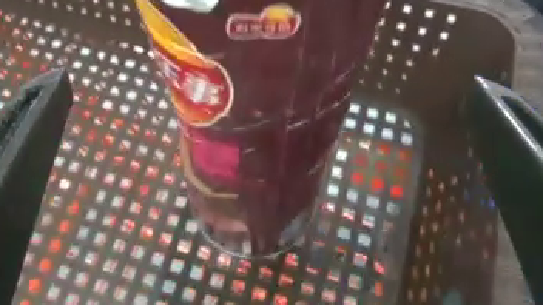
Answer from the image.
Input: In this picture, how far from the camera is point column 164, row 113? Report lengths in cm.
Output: It's about 29.3 cm away.
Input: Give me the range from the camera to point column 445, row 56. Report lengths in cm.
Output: Roughly 26.5 cm.
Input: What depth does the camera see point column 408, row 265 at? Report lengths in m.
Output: Its depth is about 0.262 m.
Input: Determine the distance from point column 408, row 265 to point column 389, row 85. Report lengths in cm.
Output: That's roughly 9.9 cm.
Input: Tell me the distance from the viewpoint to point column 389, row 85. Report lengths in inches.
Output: It's about 11.4 in away.
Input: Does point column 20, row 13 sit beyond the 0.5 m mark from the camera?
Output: Nope
